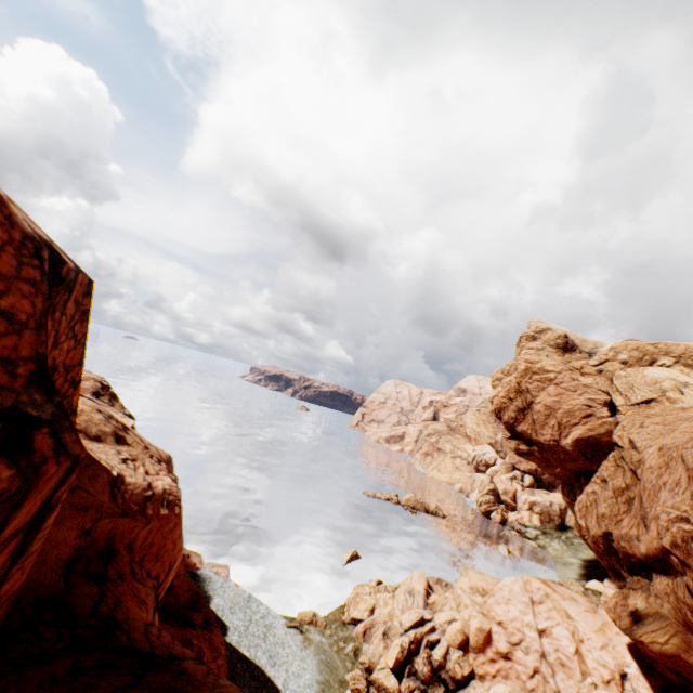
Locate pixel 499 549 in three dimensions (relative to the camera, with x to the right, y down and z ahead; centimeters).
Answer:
(2696, 3572, 6097)

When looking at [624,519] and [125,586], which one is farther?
[624,519]

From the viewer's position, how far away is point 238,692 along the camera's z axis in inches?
292

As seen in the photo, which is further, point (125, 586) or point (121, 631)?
point (125, 586)

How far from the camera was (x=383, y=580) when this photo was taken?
41.2 m

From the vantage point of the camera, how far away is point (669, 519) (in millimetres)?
16719

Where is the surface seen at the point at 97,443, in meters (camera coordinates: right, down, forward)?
(-9.70, 3.78, 13.52)

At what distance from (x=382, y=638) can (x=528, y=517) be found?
2497 inches

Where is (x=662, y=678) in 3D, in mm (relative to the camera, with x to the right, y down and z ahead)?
(18276, 19216, 20062)

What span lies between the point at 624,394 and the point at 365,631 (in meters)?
44.6

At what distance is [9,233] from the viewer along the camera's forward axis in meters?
5.71

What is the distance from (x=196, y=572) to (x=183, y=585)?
9.80 m

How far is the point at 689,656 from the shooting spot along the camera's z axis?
16.5m

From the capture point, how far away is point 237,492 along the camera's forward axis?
54.5 meters

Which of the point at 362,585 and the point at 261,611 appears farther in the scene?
the point at 362,585

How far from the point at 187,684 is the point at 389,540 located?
169 ft

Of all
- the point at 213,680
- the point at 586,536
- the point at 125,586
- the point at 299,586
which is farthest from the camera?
the point at 299,586

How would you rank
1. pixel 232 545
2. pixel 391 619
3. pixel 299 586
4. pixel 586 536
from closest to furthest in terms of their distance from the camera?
1. pixel 586 536
2. pixel 391 619
3. pixel 299 586
4. pixel 232 545

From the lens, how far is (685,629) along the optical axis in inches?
655

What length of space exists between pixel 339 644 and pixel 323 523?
23636 millimetres

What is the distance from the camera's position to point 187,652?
874 centimetres

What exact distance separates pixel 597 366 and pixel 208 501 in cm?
6337

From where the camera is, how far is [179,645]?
8914mm
